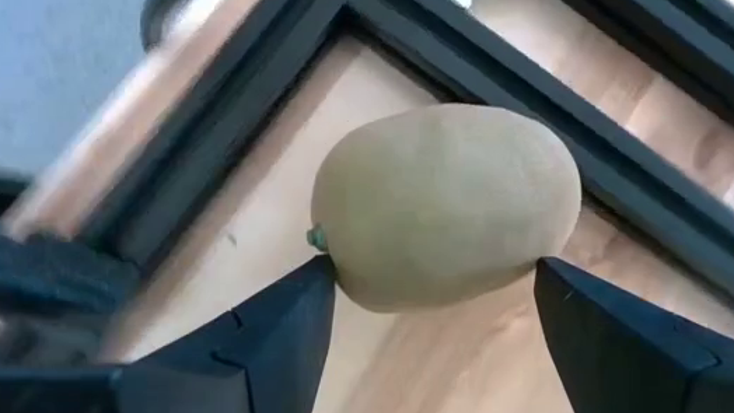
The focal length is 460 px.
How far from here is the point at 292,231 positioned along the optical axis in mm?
150

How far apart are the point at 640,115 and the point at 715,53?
0.028 metres

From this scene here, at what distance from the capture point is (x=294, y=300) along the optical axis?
0.081 metres

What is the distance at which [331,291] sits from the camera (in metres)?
0.101

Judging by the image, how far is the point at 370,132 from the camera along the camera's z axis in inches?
4.07

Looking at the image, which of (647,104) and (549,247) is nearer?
(549,247)

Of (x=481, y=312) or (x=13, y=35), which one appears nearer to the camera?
(x=481, y=312)

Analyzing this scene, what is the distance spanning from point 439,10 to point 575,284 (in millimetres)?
92

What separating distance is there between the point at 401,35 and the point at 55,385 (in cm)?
12.3

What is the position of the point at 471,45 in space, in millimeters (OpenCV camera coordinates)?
(32, -49, 137)

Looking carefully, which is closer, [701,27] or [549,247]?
[549,247]

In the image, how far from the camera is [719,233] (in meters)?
0.140

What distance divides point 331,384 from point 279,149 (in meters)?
0.078

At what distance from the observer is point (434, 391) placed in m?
0.148

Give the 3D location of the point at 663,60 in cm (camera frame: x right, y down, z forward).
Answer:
(10.1, -5.0, 14.7)

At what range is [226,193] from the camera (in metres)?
0.150

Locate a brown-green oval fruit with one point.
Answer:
(446, 206)

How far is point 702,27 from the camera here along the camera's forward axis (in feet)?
0.474
